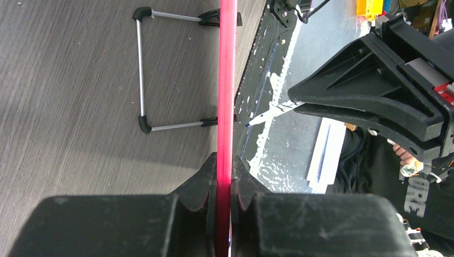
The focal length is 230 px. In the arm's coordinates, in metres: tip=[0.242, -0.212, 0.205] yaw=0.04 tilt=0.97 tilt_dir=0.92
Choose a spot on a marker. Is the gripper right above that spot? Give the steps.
Marker: at (287, 105)
Going straight down, the gripper lands at: (117, 123)
Error right in the image ≈ 0.110 m
Error up in the image ≈ 0.026 m
Image right, in the arm's axes = (cos(yaw), sin(yaw)) = (cos(0.04), sin(0.04)) = (0.999, 0.040)
Image up, in the arm's axes = (-sin(yaw), cos(yaw)) = (-0.040, 0.999)
Move = error right × image right + error up × image up = 0.110 × (0.999, 0.040) + 0.026 × (-0.040, 0.999) = (0.109, 0.030) m
Target = tip + move = (0.242, -0.212) + (0.109, 0.030) = (0.351, -0.182) m
Distance to move = √(0.109² + 0.030²) = 0.113 m
Lined up (within 0.02 m)? 0.113 ≥ 0.02, so no
